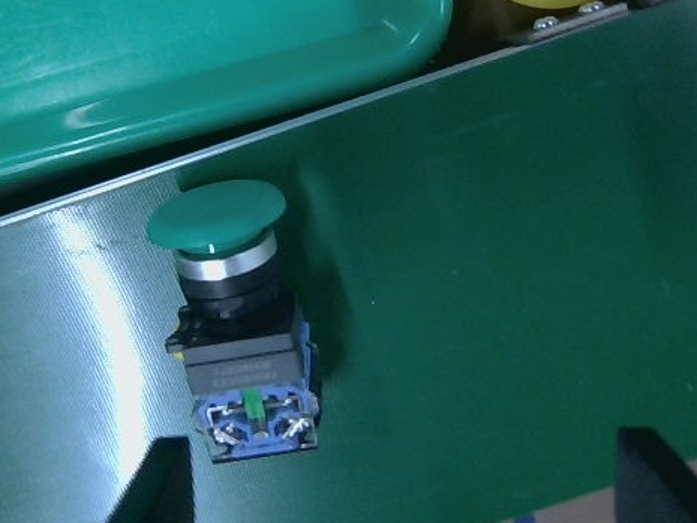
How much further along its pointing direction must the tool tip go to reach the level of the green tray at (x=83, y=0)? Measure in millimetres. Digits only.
118
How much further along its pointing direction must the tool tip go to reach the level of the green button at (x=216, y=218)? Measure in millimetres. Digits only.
31
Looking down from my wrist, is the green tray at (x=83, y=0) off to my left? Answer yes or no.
Yes
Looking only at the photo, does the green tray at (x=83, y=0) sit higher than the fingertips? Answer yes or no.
Yes
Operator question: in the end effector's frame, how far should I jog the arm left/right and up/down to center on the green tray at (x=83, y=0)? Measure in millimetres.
left 113, up 120
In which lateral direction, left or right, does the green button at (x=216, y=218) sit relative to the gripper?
left
